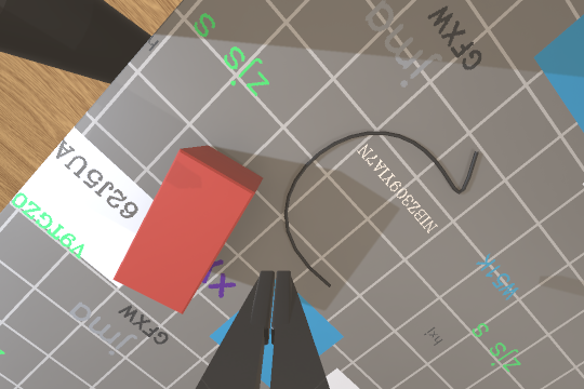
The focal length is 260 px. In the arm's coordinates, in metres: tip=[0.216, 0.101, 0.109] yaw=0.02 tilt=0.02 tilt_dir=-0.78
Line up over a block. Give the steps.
Block: pixel (187, 226)
Spot straight below the gripper: (280, 212)
Offset right in the picture ≈ -0.059 m
Offset up in the picture ≈ 0.010 m, after correcting for the viewing angle (in raw pixels, the point is below the landing spot)
Picture right, in the arm's axes = (cos(yaw), sin(yaw)) = (cos(0.02), sin(0.02)) = (1.000, 0.020)
Picture up, in the arm's axes = (-sin(yaw), cos(yaw)) = (-0.020, 1.000)
Move = offset right · picture right + offset up · picture up = -0.059 · (1.000, 0.020) + 0.010 · (-0.020, 1.000) = (-0.059, 0.009) m
Target = tip + move = (0.216, 0.101) + (-0.059, 0.009) = (0.157, 0.110) m
Distance to move = √((-0.059)² + 0.009²) = 0.060 m
Already lined up (within 0.02 m)? 0.060 ≥ 0.02, so no
